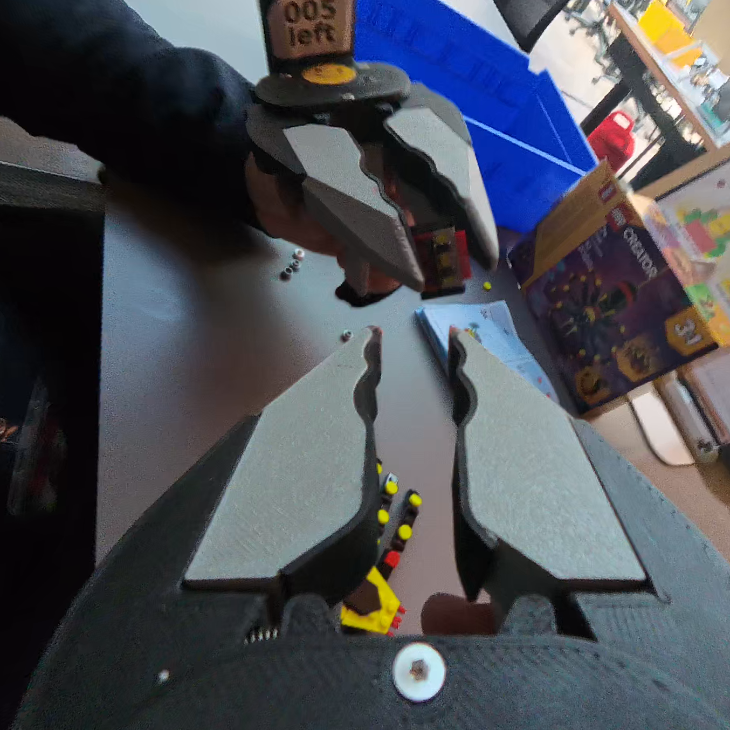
Camera-to-pixel column 286, row 318 range?
Answer:
approximately 317mm
Camera-to-pixel column 345, row 192 range?
Answer:
approximately 158mm
Camera-to-pixel column 693, row 222 range?
Answer:
approximately 401mm
Camera-to-pixel column 284, row 9 range?
Answer:
approximately 206mm
Camera-to-pixel column 427, row 496 range?
Answer:
approximately 294mm
Camera-to-pixel column 677, row 371 range?
Answer:
approximately 368mm
Could you tell me how far apart pixel column 271, row 246 and pixel column 284, row 9 really are?
Answer:
approximately 158mm
